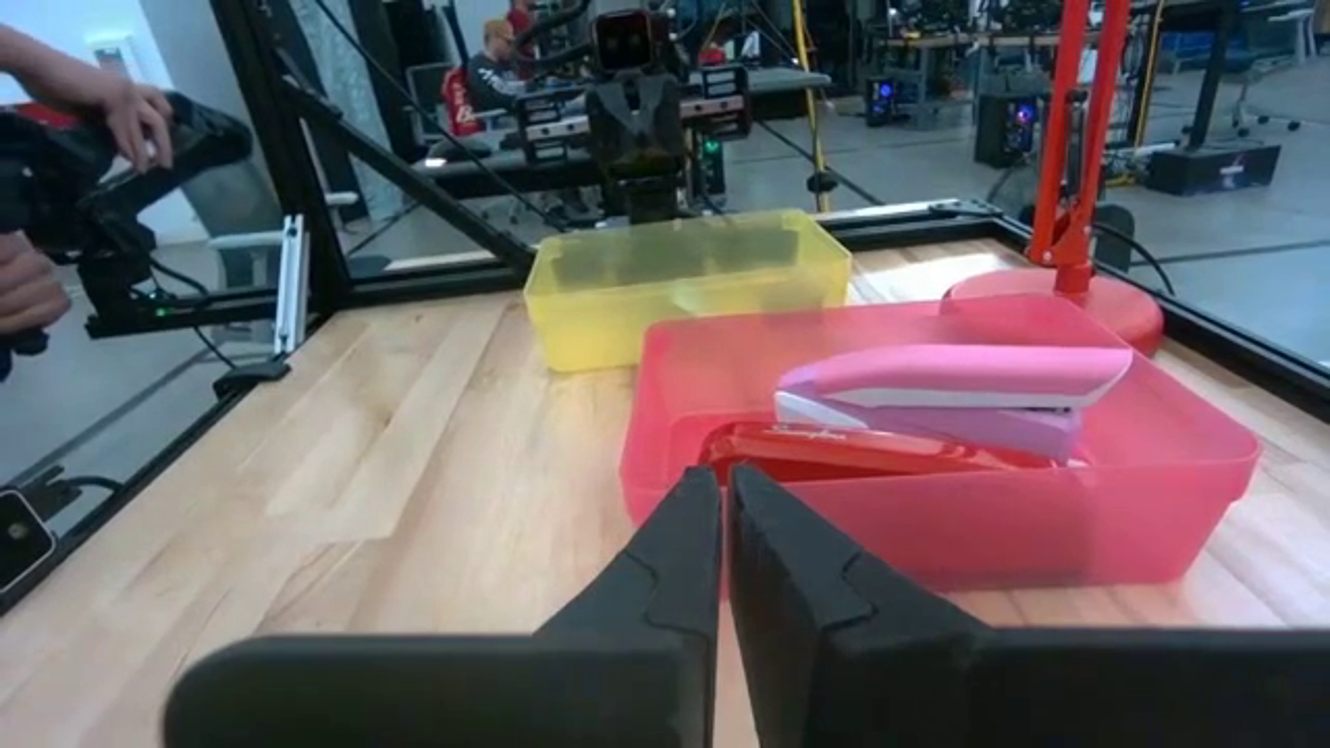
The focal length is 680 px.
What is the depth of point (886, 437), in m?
0.31
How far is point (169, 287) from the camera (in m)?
0.80
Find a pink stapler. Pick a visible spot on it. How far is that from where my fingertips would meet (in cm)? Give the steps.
Where the fingertips would meet: at (725, 492), depth: about 10.9 cm
Pink stapler: at (1000, 395), depth: about 32.0 cm
Forward = object depth - fingertip depth = 32.0 - 10.9 = 21.1 cm
Right of the fingertips: about 15.2 cm
Down from the fingertips: about -1.0 cm
Straight-line distance = sqrt(forward^2 + right^2 + down^2) = sqrt(21.1^2 + 15.2^2 + (-1.0)^2) = 26.0 cm
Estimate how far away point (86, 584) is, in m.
0.36
